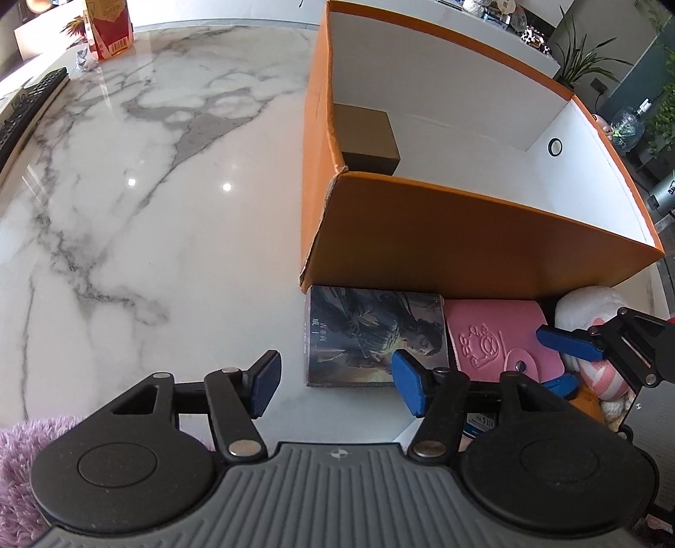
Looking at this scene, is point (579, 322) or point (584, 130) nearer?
point (579, 322)

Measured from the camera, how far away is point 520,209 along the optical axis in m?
0.109

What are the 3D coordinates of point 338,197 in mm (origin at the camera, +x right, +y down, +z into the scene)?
(0, -30, 111)

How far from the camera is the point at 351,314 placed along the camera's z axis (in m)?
0.180

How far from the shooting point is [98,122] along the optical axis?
0.741 ft

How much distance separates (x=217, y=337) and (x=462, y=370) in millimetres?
150

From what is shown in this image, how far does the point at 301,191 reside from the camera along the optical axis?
235 mm

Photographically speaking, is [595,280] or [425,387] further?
[595,280]

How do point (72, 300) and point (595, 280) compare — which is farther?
point (595, 280)

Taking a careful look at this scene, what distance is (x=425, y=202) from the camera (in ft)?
0.366

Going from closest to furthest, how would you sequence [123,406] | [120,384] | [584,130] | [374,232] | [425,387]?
[123,406] < [425,387] < [374,232] < [120,384] < [584,130]

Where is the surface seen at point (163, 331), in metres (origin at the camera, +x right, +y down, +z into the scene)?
(-0.109, 0.031, 0.173)

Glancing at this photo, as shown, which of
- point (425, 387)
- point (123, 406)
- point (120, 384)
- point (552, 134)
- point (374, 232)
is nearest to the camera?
point (123, 406)

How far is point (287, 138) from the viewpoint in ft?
0.837

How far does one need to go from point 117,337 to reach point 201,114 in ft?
0.707

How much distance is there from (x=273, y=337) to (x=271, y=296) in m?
0.027

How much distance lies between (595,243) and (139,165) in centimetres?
33.6

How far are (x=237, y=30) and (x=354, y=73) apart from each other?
0.255 m

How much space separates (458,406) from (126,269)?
21.2cm

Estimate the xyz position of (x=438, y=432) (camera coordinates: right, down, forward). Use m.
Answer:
(0.023, 0.035, 0.064)

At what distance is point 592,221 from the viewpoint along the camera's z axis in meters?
0.245

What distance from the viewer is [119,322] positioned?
168mm

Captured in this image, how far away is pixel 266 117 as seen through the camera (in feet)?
0.860
